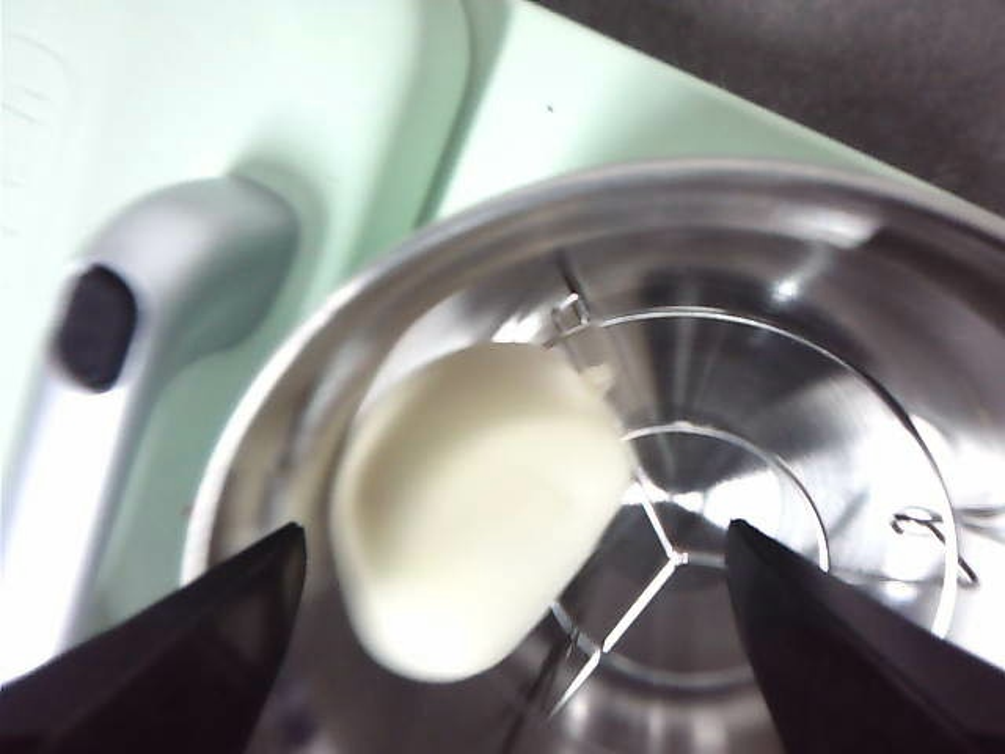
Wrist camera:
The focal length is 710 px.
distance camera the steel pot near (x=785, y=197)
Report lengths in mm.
118 millimetres
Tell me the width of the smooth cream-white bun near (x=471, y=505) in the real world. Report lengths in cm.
6.7 centimetres
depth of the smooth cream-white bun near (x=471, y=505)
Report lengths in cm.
12.4 centimetres
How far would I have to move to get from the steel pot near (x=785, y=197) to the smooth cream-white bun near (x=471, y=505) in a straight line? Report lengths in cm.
7.4 centimetres
